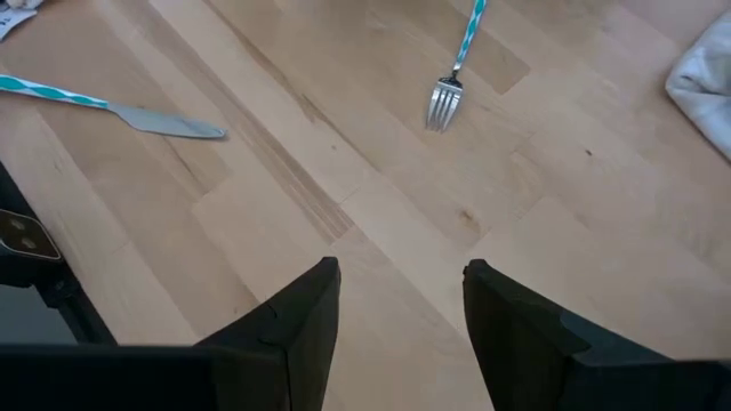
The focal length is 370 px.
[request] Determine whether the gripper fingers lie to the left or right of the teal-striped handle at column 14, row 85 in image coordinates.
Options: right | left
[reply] right
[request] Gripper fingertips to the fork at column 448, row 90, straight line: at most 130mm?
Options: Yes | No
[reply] No
